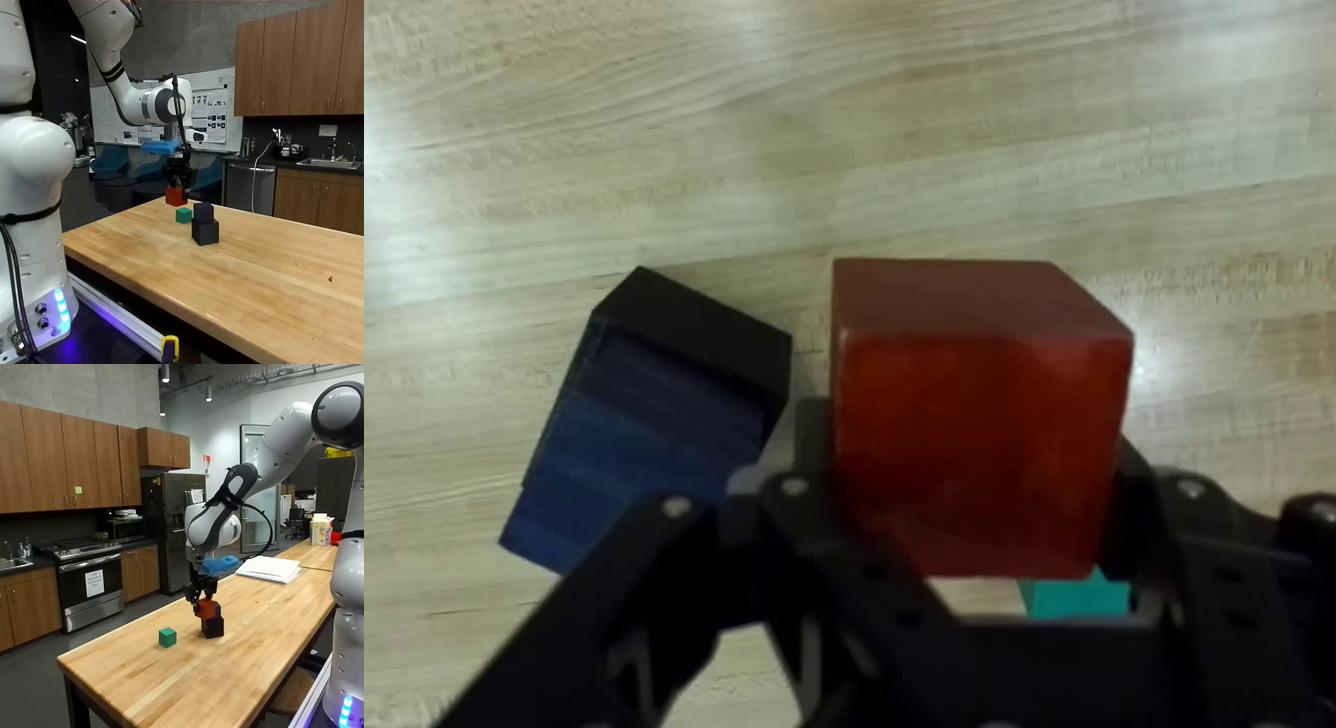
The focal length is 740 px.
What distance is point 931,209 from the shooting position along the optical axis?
278 mm

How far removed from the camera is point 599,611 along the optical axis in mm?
91

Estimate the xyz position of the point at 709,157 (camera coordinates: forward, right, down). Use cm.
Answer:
(27.0, -5.2, -7.5)

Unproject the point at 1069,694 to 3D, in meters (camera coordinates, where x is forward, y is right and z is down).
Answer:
(0.084, 0.024, 0.037)

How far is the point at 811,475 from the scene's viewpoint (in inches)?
5.00

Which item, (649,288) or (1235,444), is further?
(1235,444)

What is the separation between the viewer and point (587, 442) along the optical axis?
7.03 inches

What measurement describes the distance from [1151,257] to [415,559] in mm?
332

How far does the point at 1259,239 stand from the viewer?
287 millimetres

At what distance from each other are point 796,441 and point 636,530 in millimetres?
41

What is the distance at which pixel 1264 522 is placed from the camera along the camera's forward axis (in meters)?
0.129

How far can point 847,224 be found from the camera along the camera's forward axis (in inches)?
10.96

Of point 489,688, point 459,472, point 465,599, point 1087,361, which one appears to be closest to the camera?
point 489,688

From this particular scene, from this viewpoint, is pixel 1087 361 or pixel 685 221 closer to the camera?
pixel 1087 361

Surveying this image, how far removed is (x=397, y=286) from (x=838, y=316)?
0.750 feet

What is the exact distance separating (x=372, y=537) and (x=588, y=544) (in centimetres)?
19.4

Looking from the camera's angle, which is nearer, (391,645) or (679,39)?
(679,39)

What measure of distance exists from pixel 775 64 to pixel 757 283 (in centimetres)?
7.9

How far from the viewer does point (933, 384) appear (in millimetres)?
125

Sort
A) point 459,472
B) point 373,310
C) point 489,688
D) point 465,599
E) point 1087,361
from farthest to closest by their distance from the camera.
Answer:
point 465,599 → point 459,472 → point 373,310 → point 1087,361 → point 489,688

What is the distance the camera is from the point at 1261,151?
0.277 meters

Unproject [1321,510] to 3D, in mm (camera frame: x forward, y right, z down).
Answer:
(119, 73, 23)

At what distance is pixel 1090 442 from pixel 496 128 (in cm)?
23.9
